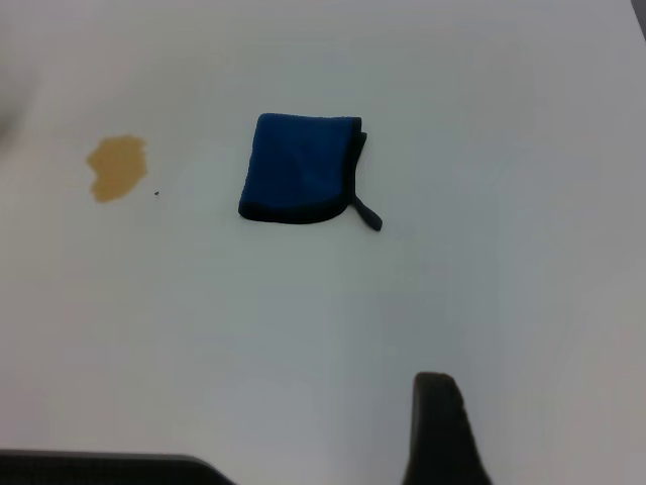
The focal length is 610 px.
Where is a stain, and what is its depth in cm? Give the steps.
Position in the image: (117, 168)
Endpoints: (94, 172), (146, 163)
Apparent span = √((146 - 94)² + (172 - 163)²) = 53 px
Actual span ≈ 5.1 cm
Depth = focal length × actual span / apparent span = 610 × 5.1 / 53 = 58.7 cm
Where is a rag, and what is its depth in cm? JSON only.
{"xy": [301, 182], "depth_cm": 57.9}
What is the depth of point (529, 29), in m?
0.69
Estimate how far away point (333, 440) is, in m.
0.46
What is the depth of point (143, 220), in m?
0.57
